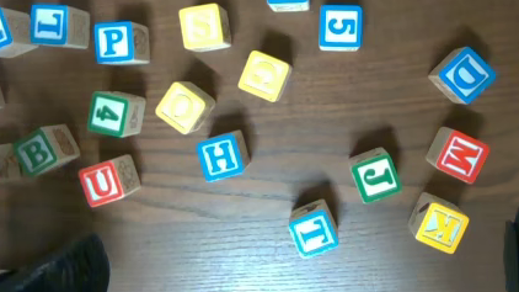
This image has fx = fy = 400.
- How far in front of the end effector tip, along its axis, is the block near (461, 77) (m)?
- 0.195 m
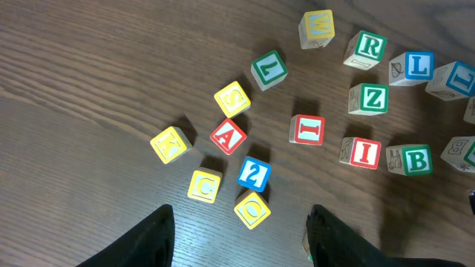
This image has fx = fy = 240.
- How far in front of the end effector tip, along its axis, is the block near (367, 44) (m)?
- 0.203 m
